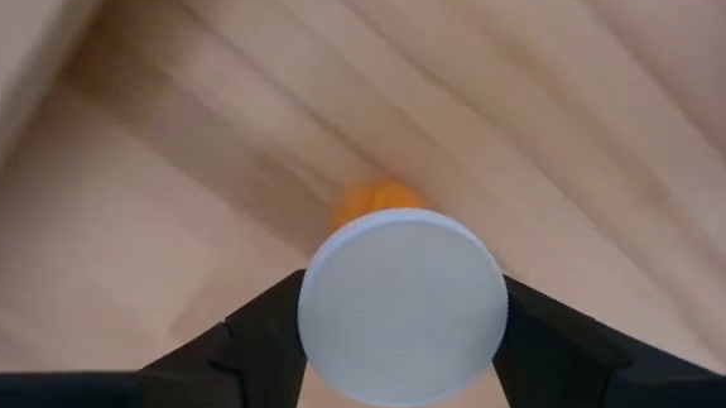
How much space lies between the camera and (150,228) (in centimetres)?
17.0

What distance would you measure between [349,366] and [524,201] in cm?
11.3

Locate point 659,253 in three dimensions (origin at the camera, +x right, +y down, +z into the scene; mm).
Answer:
(128, 21, 175)

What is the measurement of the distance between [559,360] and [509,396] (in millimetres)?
24

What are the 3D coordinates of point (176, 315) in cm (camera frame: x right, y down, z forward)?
(-8.3, 4.9, 18.0)

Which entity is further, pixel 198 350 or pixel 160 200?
pixel 160 200

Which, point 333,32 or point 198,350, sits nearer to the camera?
point 198,350

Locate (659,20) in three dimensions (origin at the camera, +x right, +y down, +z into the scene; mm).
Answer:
(109, -67, 151)

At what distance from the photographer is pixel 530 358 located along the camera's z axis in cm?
7.9

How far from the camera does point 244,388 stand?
0.193ft

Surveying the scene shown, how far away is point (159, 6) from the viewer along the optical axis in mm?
148

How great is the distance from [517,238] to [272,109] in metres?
0.112

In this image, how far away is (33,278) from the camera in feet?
0.574

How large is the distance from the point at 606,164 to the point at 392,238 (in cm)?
12.7

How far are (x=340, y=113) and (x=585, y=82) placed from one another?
0.094 meters

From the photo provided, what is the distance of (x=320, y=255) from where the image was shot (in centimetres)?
8.2

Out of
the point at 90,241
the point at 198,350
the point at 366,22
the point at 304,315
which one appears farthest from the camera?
the point at 90,241

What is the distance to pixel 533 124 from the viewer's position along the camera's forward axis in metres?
0.160

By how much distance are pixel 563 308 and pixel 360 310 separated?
0.133ft

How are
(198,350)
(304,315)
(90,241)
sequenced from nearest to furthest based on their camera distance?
(198,350)
(304,315)
(90,241)

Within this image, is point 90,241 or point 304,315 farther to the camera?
point 90,241

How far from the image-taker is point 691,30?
15.2 centimetres

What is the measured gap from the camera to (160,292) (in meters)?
0.177
